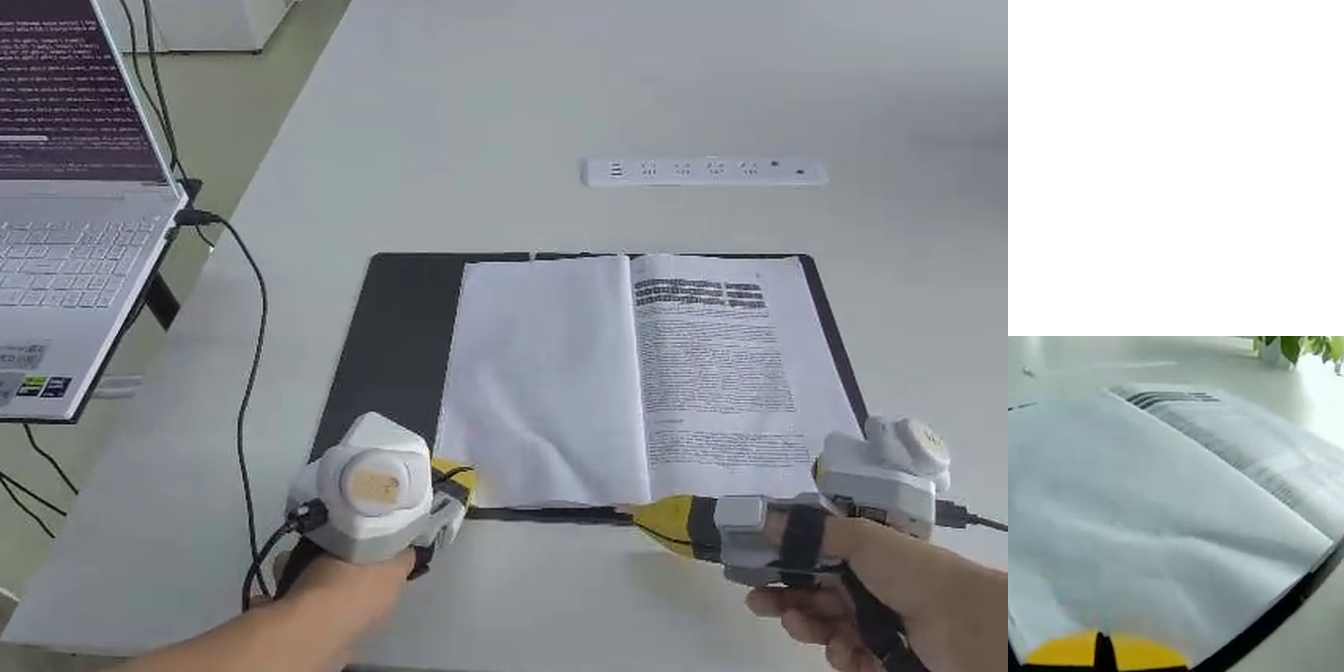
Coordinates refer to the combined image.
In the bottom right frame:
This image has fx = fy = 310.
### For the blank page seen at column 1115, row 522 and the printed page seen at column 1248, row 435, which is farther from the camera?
the printed page

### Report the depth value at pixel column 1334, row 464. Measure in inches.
roughly 11.3 inches

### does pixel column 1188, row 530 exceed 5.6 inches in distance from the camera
yes

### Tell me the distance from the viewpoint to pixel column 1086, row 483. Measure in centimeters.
roughly 20.2 centimeters

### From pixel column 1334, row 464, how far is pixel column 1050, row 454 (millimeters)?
roughly 270 millimeters

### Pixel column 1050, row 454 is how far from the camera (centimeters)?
roughly 22.5 centimeters

